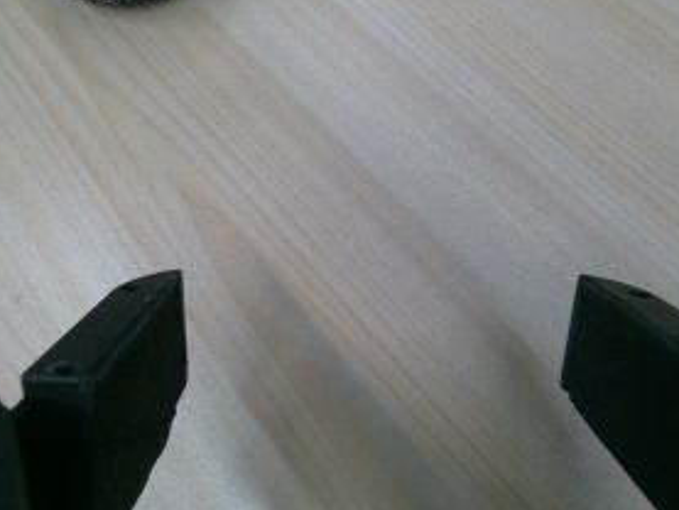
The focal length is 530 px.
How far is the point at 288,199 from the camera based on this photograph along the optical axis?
136 mm

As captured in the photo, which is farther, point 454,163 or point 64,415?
point 454,163

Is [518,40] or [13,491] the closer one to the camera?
[13,491]

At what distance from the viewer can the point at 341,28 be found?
0.489ft

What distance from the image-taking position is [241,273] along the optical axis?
0.433 feet

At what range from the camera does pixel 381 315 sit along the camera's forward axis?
0.415 ft

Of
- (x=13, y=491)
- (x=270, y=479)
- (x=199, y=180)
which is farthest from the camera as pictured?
(x=199, y=180)

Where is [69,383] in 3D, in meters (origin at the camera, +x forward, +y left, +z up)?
(0.060, 0.031, -0.015)

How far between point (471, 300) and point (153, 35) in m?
0.117

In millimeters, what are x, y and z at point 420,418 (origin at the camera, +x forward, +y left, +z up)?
(119, -18, -37)

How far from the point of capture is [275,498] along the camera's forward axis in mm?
117

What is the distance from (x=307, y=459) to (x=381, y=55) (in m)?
0.105

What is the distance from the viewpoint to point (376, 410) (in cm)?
12.1

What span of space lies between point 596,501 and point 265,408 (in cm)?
7.4

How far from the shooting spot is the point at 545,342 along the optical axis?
122 mm

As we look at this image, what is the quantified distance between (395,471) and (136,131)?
4.37 inches

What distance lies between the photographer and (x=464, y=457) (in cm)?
11.7

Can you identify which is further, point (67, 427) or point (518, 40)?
point (518, 40)

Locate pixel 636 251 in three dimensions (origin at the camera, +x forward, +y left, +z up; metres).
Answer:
(0.126, -0.069, 0.001)

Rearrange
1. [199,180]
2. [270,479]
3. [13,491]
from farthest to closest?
[199,180]
[270,479]
[13,491]

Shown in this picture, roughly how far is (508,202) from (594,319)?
0.050 metres

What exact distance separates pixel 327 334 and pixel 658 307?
6.9cm

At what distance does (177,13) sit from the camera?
6.14 inches
